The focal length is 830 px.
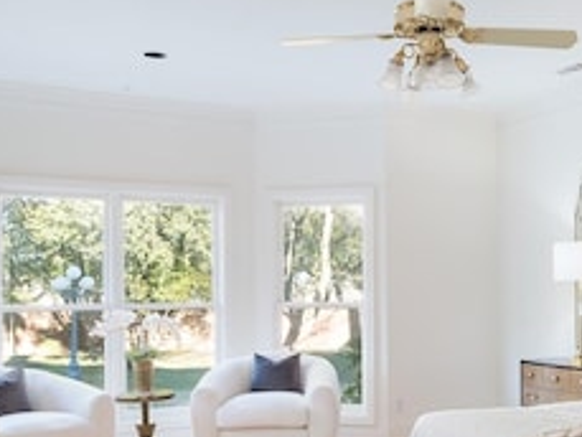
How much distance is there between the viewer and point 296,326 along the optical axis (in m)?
7.21

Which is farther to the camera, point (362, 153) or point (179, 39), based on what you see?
point (362, 153)

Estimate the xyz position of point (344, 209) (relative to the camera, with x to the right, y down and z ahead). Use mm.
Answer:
(472, -64, 7199)

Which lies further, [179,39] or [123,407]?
[123,407]

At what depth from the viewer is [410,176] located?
275 inches

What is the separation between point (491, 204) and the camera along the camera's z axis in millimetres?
7167

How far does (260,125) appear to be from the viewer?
7.34 m

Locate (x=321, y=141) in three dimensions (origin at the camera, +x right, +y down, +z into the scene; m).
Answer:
(0.28, -0.63, 7.19)

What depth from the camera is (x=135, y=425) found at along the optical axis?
6742mm

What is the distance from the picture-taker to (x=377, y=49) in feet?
17.7

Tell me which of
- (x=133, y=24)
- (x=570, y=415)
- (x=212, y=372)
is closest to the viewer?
(x=570, y=415)

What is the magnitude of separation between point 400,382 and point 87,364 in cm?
247

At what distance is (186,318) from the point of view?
7.12 meters

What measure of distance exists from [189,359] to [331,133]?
7.31 ft

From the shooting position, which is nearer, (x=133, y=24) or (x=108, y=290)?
(x=133, y=24)

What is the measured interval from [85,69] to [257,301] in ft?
7.40

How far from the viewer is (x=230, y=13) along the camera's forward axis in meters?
4.84

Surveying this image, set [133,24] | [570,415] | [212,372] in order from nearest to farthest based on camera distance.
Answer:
[570,415] → [133,24] → [212,372]

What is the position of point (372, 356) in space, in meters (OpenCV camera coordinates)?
(0.68, 1.16, 6.90)

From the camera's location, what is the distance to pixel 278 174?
23.8 feet

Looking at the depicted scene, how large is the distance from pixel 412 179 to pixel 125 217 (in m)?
2.33

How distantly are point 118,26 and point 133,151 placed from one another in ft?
6.54

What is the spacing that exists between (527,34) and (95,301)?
460cm
